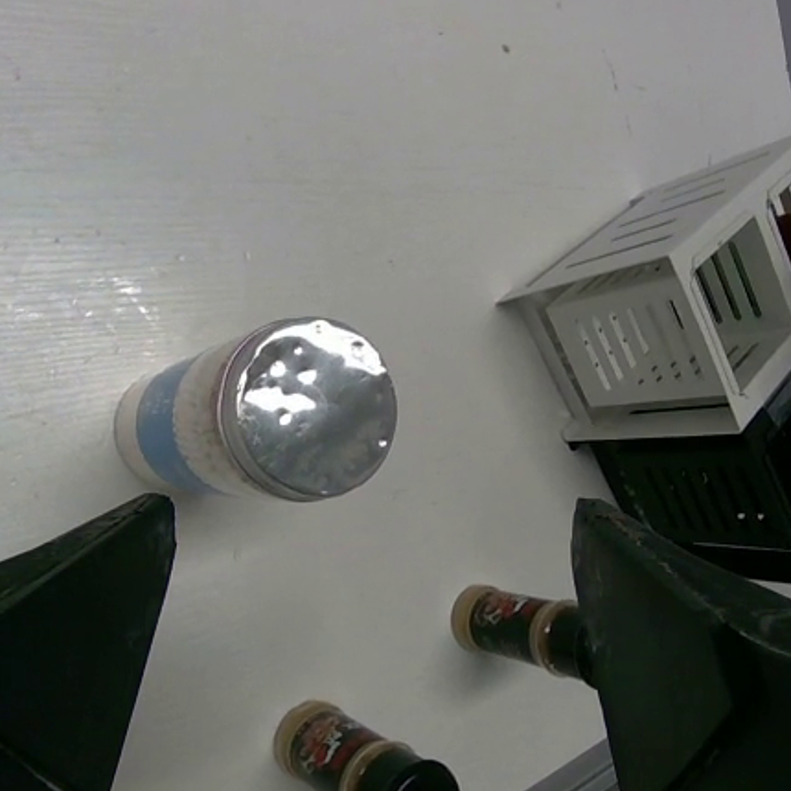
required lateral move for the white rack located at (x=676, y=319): Right.
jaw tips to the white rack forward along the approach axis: 8 inches.
